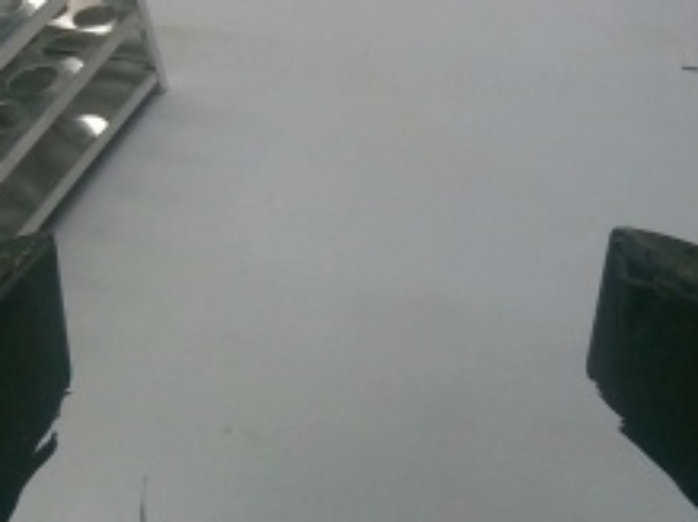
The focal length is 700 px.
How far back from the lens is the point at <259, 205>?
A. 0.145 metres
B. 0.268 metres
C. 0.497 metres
B.
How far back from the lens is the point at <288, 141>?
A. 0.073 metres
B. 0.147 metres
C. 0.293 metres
C.
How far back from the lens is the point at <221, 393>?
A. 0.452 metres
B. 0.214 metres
B.
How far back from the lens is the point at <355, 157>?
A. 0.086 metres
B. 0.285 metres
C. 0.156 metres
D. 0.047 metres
B.
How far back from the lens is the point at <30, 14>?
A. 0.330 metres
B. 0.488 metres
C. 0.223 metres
C.
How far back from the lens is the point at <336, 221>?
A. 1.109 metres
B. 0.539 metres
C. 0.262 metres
C.
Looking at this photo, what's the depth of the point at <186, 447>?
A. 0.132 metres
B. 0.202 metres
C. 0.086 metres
B.
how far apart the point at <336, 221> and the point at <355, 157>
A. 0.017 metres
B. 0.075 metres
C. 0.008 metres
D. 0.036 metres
D.
